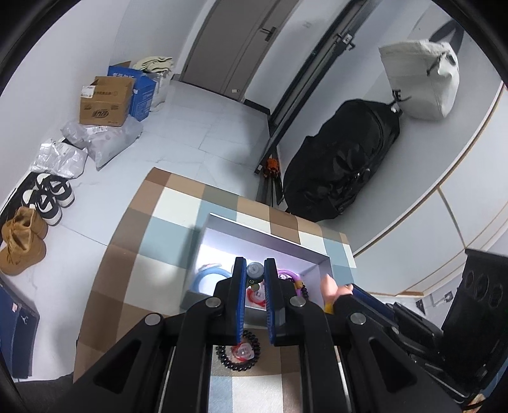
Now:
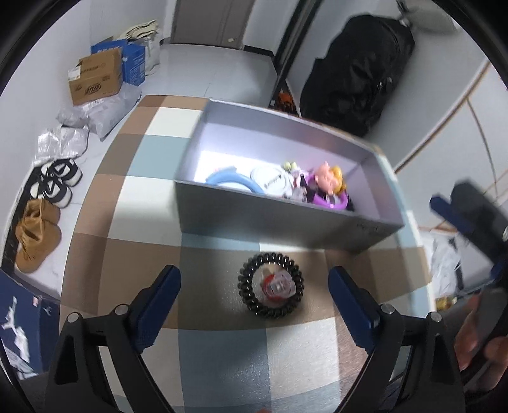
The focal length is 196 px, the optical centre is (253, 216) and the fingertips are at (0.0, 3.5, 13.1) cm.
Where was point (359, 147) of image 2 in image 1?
[319, 254]
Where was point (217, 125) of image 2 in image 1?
[214, 231]
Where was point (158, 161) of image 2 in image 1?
[162, 245]
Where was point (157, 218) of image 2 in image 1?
[161, 294]
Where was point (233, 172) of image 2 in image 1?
[219, 268]
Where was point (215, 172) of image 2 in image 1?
[206, 267]
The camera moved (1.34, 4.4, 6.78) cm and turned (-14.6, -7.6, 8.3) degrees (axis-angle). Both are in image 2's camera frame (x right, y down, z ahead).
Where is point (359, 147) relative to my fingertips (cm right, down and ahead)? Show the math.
Same point in image 1: (319, 254)
Lens distortion: too large to triangulate
Estimated depth ≈ 17.2 cm
Right of the camera ≈ 11.0 cm
Down from the camera ≈ -7.1 cm
Offset = (right, down, depth) − fingertips = (11.0, -7.1, 17.2) − (0.0, 3.5, 13.1) = (11.0, -10.6, 4.1) cm
Between the fingers? no
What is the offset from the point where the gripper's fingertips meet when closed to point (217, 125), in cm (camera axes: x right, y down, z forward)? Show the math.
Same point in image 1: (214, 231)
Lens distortion: too large to triangulate
Estimated depth ≈ 16.1 cm
Right of the camera ≈ -3.2 cm
Down from the camera ≈ -8.2 cm
Offset = (right, down, depth) − fingertips = (-3.2, -8.2, 16.1) − (0.0, 3.5, 13.1) = (-3.2, -11.7, 3.0) cm
Between the fingers? no
